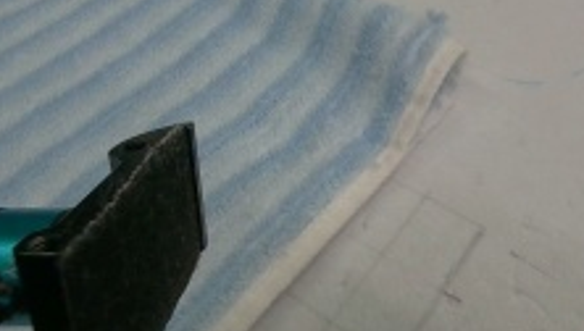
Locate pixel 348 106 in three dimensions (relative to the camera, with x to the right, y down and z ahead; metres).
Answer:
(0.020, -0.021, 0.199)

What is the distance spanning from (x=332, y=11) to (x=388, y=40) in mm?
29

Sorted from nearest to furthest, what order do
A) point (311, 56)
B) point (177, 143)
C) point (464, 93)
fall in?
point (177, 143) → point (464, 93) → point (311, 56)

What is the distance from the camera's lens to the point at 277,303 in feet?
0.514

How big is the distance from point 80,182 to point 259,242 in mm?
62

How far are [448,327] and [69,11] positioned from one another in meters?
0.199

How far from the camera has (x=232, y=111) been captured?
0.203 meters

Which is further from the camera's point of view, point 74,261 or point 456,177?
point 456,177

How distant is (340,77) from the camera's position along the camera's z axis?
0.208 metres

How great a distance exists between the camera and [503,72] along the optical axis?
201 millimetres

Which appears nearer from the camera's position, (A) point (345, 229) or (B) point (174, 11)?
(A) point (345, 229)

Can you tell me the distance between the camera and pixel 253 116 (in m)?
0.200

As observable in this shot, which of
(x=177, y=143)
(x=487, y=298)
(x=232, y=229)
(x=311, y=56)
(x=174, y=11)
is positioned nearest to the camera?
(x=177, y=143)

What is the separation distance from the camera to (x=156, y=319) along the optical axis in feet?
0.288

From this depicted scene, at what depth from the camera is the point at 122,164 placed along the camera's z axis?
89 mm

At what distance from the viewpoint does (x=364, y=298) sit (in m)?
0.154

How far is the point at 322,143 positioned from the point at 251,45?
0.059 m

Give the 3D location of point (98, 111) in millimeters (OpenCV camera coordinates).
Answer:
(-66, -19, 209)

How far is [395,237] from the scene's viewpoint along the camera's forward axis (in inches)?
6.46

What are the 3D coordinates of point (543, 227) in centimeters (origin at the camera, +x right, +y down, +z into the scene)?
(7.3, 1.8, 16.0)

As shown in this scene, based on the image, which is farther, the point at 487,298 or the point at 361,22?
the point at 361,22

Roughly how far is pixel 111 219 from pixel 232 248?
0.094 m

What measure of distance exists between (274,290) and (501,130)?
0.090 metres
